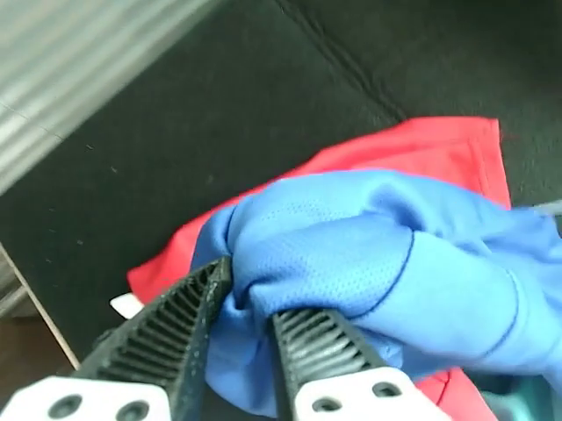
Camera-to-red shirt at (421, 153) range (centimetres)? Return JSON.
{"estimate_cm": 25.0}
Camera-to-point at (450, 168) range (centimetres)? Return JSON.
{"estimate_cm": 24.6}
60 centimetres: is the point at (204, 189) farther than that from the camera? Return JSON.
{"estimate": false}
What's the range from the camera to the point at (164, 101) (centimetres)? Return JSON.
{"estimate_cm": 32.9}
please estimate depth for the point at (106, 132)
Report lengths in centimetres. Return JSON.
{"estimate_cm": 33.3}
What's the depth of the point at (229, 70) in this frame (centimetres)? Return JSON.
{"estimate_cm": 32.3}
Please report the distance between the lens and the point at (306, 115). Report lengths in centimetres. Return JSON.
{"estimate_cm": 30.7}
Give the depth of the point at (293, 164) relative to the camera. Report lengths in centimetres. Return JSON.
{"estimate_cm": 30.2}
